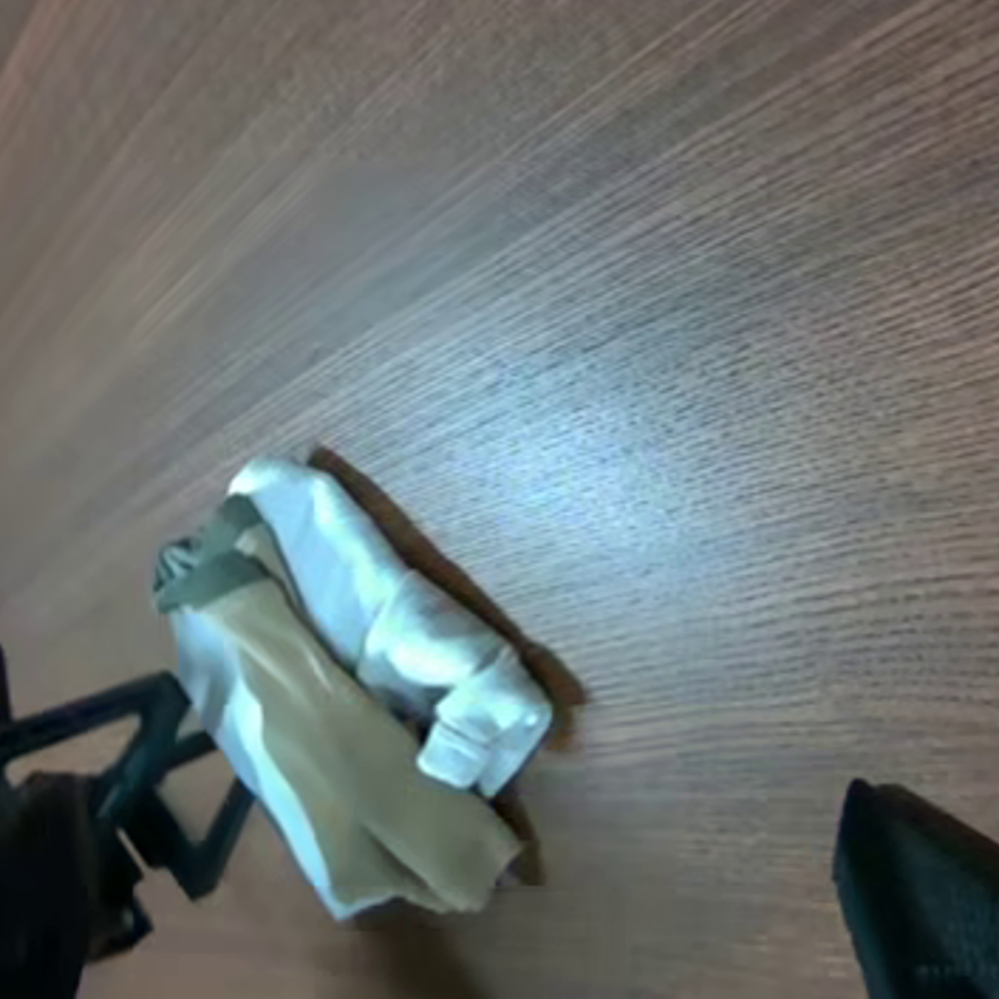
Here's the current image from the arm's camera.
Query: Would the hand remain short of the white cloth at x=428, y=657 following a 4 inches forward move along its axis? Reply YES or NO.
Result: YES
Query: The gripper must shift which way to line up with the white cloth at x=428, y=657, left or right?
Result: Left
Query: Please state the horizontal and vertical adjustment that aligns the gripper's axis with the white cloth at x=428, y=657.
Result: 0.8 inches left, 3.9 inches down
